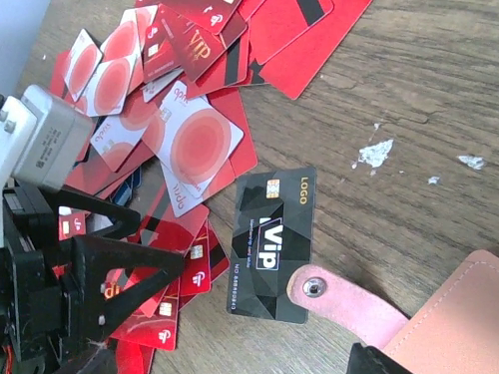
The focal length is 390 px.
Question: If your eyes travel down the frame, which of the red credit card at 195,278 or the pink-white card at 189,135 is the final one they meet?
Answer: The red credit card.

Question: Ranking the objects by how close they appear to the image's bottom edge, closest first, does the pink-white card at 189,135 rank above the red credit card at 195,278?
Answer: No.

